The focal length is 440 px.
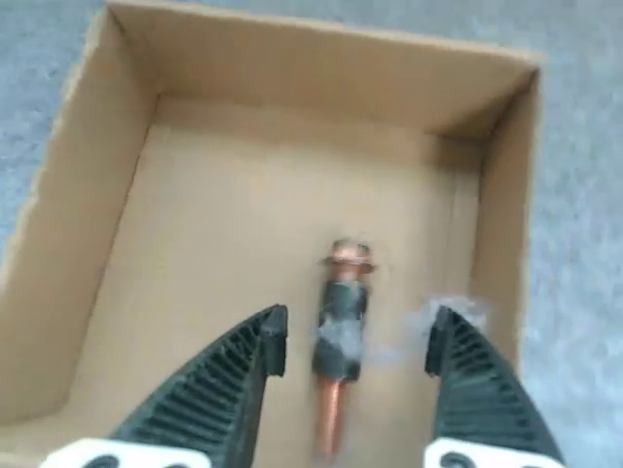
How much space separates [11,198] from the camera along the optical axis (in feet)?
0.64

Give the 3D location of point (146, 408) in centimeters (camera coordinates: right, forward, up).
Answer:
(-3.4, 8.4, -3.3)

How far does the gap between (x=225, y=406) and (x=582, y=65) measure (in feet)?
0.68

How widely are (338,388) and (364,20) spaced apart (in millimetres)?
167

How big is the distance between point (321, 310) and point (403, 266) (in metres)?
0.04

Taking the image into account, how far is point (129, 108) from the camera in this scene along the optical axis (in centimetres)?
17.6

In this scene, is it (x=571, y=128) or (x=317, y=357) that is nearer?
(x=317, y=357)

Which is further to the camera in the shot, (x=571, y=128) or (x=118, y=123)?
(x=571, y=128)

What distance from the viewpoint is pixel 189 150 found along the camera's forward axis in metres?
0.19

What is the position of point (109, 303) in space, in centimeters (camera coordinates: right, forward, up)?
(-8.4, 17.4, -2.7)

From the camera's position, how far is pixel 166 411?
0.08m

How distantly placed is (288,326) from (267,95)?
100 mm

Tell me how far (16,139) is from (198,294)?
11.7 centimetres

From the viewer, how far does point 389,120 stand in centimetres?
18.8

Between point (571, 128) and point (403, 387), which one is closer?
point (403, 387)

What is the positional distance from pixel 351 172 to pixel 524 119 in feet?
0.22

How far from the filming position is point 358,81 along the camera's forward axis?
0.17m

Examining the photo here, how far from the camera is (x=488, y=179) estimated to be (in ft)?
0.58

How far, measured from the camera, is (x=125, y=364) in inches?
6.65

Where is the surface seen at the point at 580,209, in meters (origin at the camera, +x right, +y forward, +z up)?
(0.105, 0.180, 0.010)

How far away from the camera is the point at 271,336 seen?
108 millimetres
